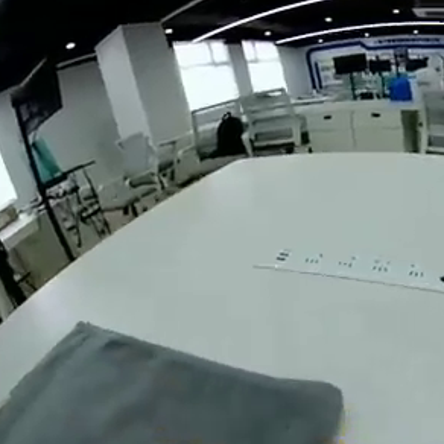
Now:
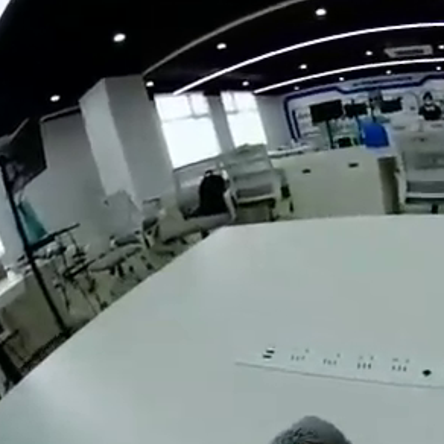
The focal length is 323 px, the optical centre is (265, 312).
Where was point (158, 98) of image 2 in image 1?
[177, 45]
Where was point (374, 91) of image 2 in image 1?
[400, 49]
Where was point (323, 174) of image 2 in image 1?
[344, 121]
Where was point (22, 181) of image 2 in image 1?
[36, 122]
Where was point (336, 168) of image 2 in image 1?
[358, 116]
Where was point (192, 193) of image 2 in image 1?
[209, 136]
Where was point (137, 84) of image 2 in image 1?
[156, 30]
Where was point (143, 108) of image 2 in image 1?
[162, 54]
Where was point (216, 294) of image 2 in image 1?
[232, 211]
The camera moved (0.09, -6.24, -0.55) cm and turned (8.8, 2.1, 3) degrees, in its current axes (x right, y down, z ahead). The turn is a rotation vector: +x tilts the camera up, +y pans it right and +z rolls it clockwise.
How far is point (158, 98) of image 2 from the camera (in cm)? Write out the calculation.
Same point in image 1: (177, 45)
Lens distortion: too large to triangulate
Estimated depth: about 431.8 cm
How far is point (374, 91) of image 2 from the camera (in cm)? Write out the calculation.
Same point in image 1: (400, 49)
Lens distortion: too large to triangulate
Estimated depth: about 497.2 cm
